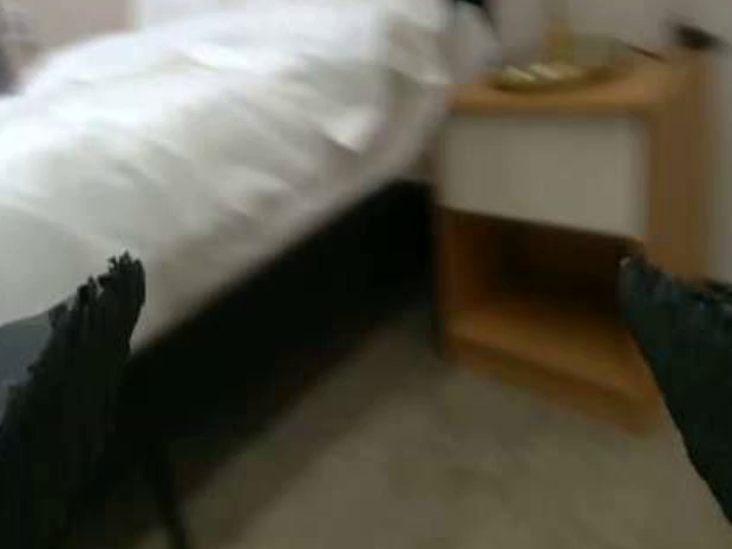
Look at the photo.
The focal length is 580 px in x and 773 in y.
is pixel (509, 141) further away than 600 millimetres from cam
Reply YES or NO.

YES.

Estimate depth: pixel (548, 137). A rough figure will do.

955 millimetres.

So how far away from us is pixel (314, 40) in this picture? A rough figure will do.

933 millimetres.

